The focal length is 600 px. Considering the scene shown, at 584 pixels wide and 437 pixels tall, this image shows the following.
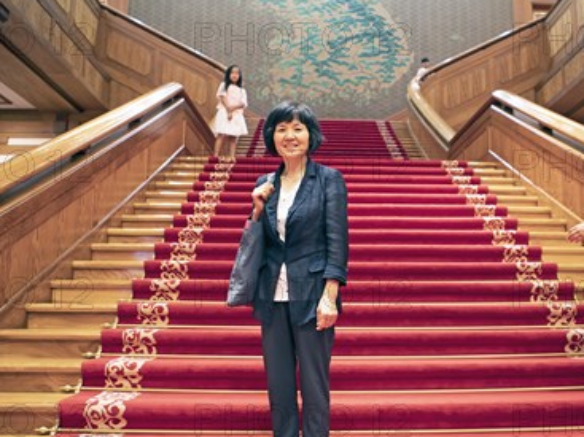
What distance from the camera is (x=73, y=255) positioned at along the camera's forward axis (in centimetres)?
398

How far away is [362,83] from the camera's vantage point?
1190cm

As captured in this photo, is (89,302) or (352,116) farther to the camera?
(352,116)

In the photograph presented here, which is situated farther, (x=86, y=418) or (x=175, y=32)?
(x=175, y=32)

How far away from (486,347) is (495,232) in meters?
1.43

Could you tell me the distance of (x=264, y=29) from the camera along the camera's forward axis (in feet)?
40.2

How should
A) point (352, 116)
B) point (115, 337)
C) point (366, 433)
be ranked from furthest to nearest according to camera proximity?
point (352, 116) → point (115, 337) → point (366, 433)

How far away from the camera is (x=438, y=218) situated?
179 inches

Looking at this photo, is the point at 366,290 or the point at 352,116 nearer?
the point at 366,290

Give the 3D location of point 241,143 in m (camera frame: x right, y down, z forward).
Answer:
(-0.80, -1.21, 9.80)

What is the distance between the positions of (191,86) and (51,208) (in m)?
7.02

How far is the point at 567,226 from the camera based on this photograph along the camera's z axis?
4530mm

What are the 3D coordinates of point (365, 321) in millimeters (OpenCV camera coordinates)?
(400, 559, 3227)

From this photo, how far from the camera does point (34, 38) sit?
7563mm

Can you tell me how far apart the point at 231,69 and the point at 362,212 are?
2.69m

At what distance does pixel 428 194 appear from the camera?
16.7ft

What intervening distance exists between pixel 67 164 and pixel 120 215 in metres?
0.91

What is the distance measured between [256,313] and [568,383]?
1622mm

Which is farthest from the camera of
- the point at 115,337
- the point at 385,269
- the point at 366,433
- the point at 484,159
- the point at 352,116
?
the point at 352,116

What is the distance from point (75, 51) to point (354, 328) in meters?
7.30

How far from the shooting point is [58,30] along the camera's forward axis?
8.28m

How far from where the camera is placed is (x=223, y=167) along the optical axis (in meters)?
5.96

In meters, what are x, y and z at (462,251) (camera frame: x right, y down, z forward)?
(1.14, 0.22, 3.91)
